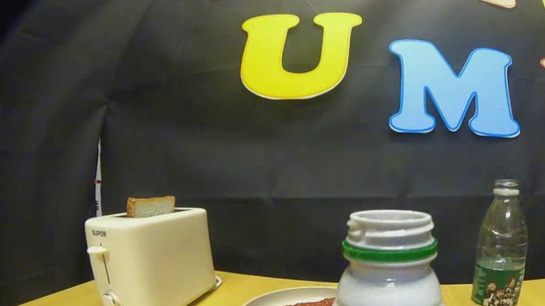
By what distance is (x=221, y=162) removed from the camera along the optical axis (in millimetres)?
705

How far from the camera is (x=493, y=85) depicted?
52.7 centimetres

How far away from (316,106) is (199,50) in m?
0.417

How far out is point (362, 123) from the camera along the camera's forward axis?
611 mm

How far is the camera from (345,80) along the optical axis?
640 millimetres

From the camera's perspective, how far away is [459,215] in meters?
0.510

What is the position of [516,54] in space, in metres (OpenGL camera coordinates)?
(0.542, 0.326, -0.519)

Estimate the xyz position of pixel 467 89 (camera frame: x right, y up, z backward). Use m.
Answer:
(0.406, 0.186, -0.547)

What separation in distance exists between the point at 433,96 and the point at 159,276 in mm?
634

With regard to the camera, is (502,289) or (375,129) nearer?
(502,289)

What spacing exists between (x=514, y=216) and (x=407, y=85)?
0.439m

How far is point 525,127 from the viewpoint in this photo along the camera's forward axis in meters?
0.488

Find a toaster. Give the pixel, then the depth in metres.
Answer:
(149,265), 0.345 metres

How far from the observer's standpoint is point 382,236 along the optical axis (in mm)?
97

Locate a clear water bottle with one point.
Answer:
(499,255)

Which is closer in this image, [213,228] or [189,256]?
[189,256]

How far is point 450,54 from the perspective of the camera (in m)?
0.573

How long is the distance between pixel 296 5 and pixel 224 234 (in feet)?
2.246

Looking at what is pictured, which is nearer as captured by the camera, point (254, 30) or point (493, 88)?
point (493, 88)
